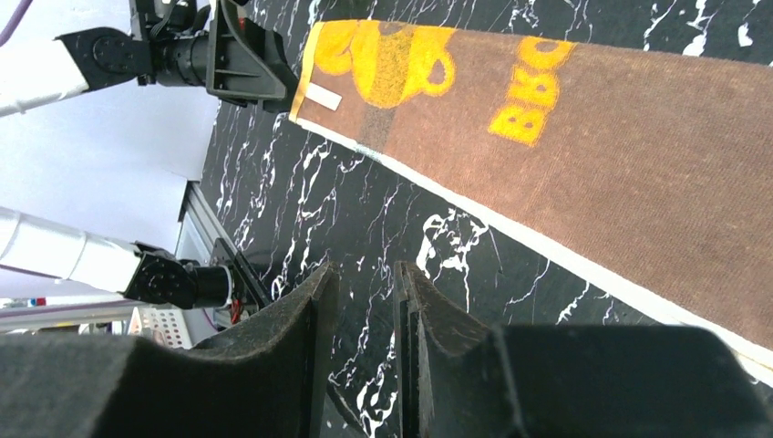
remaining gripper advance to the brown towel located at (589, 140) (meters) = 0.109
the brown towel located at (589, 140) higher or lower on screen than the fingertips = higher
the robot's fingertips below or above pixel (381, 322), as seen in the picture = above
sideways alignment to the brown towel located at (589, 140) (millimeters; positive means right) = 135
